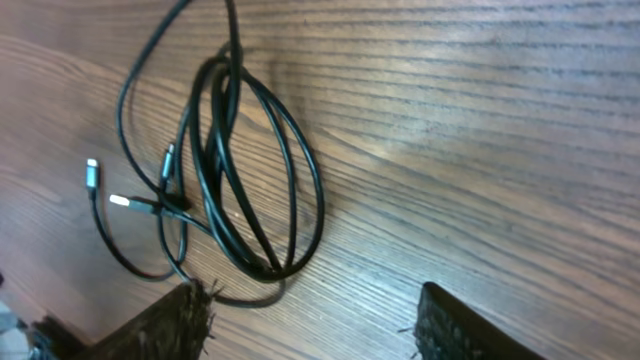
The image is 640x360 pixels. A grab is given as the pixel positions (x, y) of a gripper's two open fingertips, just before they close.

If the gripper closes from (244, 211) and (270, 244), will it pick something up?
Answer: No

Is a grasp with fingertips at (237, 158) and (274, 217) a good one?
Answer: No

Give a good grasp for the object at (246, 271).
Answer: [[233, 199], [279, 187]]

